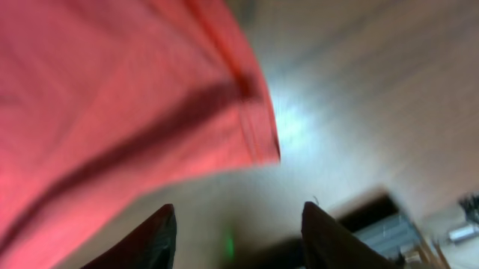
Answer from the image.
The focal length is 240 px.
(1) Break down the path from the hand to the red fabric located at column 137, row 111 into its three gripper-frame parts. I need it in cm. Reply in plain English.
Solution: Shift 6.6 cm to the left, 1.8 cm up and 7.9 cm forward.
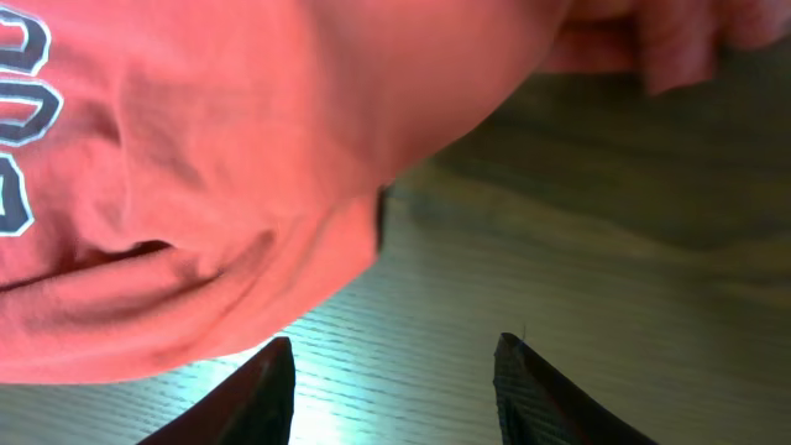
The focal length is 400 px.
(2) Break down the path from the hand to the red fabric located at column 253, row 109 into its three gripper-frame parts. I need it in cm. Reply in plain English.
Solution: Shift 5.4 cm to the left, 4.6 cm up and 8.8 cm forward.
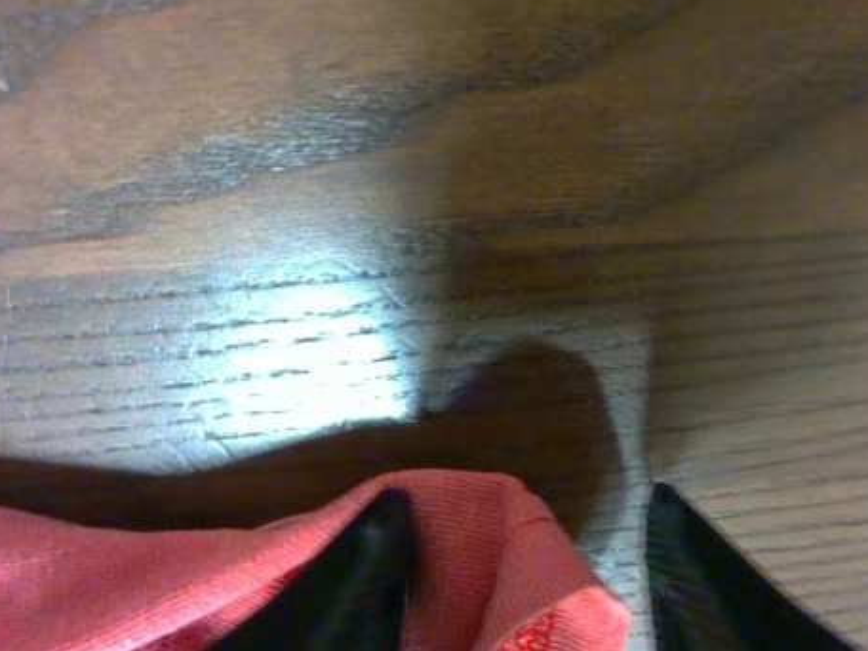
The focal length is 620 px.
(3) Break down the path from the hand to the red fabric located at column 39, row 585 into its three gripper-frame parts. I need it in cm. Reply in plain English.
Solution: Shift 7.5 cm to the left, 0.8 cm down and 0.3 cm back.
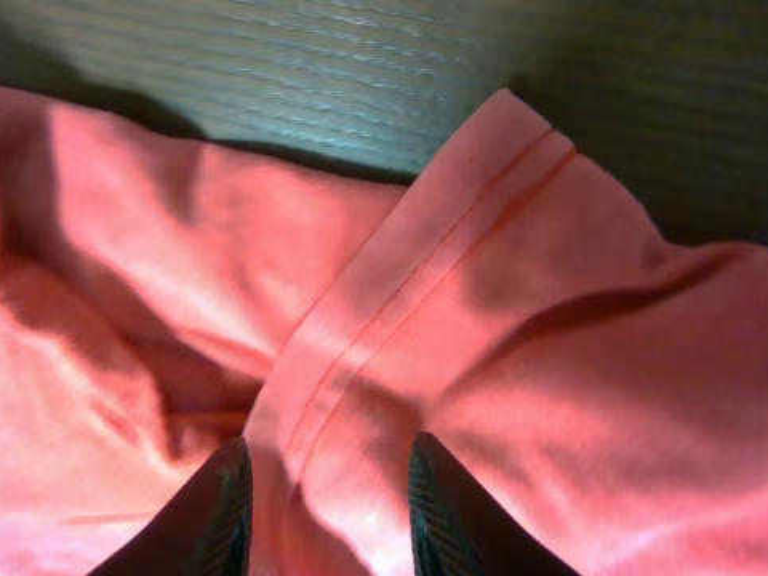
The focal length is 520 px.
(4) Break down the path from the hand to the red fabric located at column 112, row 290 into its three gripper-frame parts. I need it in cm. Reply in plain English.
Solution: Shift 5.4 cm to the left, 1.6 cm up and 4.5 cm forward.
